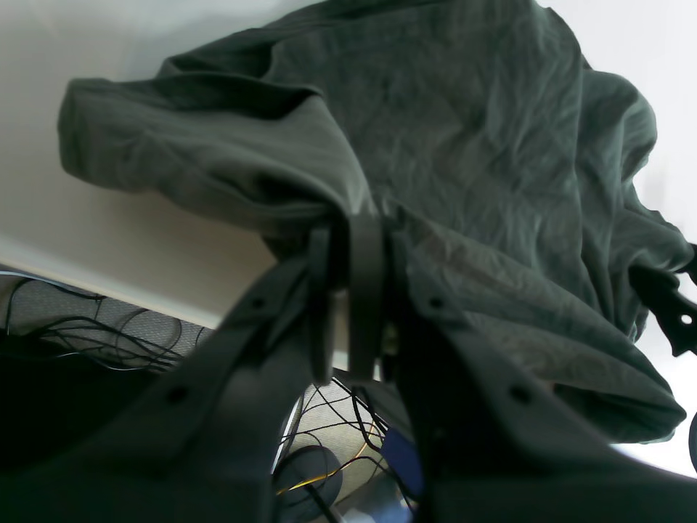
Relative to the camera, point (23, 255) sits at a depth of 8.6 in.
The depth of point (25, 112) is 8.5 in.
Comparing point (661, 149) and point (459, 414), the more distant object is point (661, 149).
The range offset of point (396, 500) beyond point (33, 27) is 40.7 in.
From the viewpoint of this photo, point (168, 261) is 9.8 in away.
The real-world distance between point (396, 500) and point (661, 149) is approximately 48.0 in.
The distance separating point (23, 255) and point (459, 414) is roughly 9.8 in.
